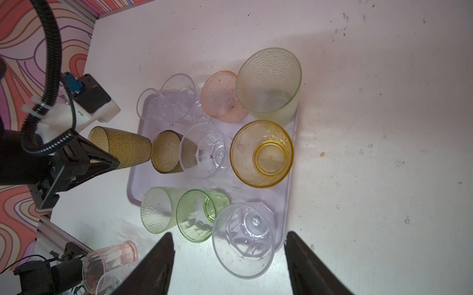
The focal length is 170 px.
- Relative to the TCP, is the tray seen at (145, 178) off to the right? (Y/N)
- N
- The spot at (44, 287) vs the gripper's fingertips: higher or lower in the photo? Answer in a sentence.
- In the photo, the spot at (44, 287) appears lower than the gripper's fingertips.
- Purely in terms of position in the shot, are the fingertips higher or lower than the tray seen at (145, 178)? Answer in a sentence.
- The fingertips are lower in the shot.
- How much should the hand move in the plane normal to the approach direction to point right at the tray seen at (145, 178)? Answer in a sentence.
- The sideways and vertical offset from the gripper's axis to the tray seen at (145, 178) is 7.8 inches to the left and 6.4 inches down.
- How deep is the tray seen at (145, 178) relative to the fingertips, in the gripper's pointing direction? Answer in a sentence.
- The gripper's remaining advance to be level with the tray seen at (145, 178) is 10.8 inches.
